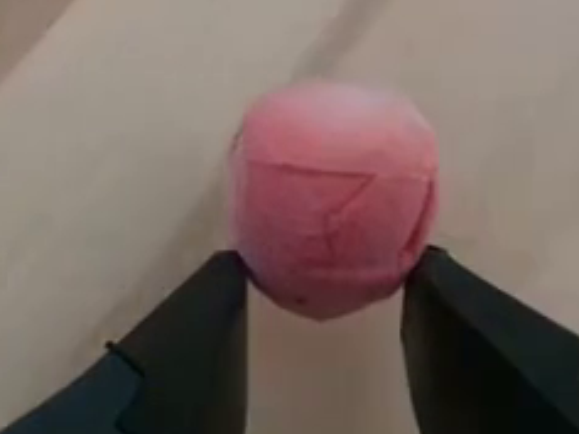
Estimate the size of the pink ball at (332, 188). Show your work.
True span ≈ 2.9 cm
Edges: (332, 84), (332, 317)
Span in pixels = 317 - 84 = 233 px
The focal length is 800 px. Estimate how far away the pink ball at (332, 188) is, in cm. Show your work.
Depth = focal length · true span / span in pixels = 800 · 2.9 / 233 = 10.0 cm
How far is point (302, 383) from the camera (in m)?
0.124
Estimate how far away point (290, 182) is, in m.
0.095
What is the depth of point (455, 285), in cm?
9.0
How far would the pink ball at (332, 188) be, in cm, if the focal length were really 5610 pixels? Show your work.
Depth = focal length · true span / span in pixels = 5610 · 2.9 / 233 = 69.8 cm
